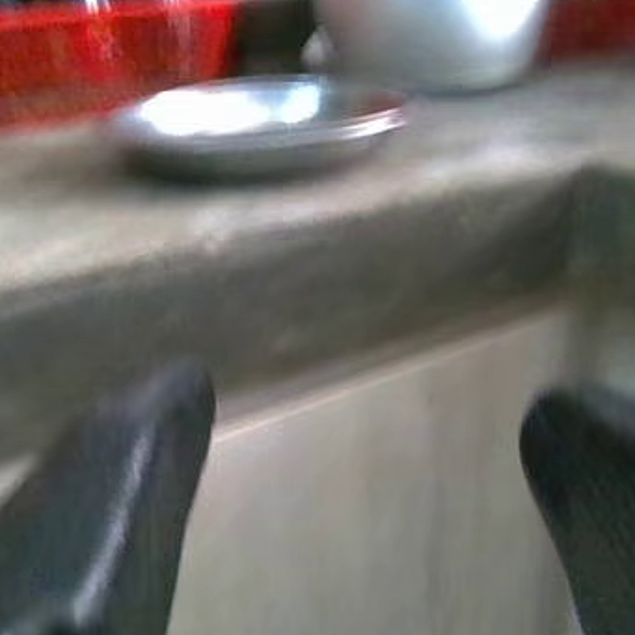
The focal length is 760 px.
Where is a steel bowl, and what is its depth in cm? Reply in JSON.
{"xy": [241, 116], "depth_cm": 52.6}
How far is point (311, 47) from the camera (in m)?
0.79
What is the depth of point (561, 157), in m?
0.43
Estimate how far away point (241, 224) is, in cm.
35.0
